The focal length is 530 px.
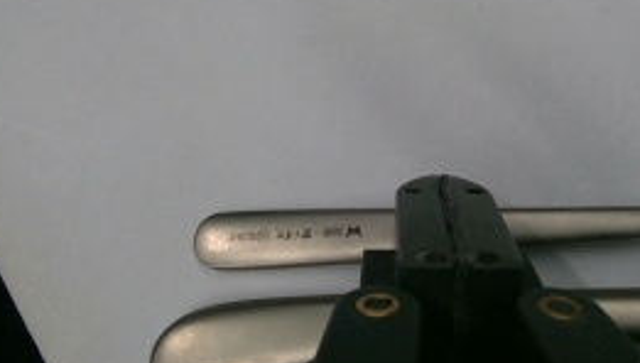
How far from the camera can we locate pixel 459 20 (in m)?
0.130

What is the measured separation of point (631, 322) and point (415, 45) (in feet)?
0.263

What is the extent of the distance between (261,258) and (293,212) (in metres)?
0.012

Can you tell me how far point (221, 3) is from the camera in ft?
0.489

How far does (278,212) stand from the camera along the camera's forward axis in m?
0.123

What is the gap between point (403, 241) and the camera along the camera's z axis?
78 millimetres

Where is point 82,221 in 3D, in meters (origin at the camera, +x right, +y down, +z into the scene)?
(-0.056, 0.010, 0.135)

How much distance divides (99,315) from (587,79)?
0.405 ft

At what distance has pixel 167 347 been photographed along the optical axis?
0.118 meters

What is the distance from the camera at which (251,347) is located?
0.095 meters

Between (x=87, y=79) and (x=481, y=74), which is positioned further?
(x=87, y=79)

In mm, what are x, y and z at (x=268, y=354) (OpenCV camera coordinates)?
(-9, 30, 94)

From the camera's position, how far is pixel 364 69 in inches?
5.19

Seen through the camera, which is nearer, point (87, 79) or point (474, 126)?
point (474, 126)

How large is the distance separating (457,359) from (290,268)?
53 millimetres

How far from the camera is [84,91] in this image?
14.9 cm

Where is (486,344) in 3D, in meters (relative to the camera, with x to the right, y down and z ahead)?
(0.023, 0.022, 0.071)

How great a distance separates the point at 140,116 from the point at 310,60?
1.79 inches

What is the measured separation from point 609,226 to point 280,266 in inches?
2.76

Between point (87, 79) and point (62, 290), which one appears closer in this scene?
point (62, 290)

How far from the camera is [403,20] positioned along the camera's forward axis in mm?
134
